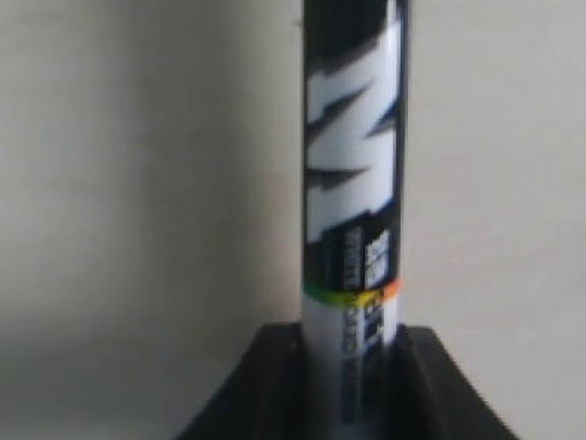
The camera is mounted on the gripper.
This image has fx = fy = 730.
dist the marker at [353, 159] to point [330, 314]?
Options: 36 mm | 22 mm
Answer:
22 mm
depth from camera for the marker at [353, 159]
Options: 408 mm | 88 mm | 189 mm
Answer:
88 mm
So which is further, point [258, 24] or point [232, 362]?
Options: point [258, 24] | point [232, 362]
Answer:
point [232, 362]
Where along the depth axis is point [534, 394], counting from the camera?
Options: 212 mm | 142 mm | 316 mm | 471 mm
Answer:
142 mm
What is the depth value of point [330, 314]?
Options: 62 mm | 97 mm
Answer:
97 mm
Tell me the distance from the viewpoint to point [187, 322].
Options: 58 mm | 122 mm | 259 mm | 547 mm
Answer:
122 mm
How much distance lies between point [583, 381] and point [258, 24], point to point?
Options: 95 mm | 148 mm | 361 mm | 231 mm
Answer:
95 mm
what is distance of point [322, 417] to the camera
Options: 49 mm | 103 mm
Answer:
103 mm
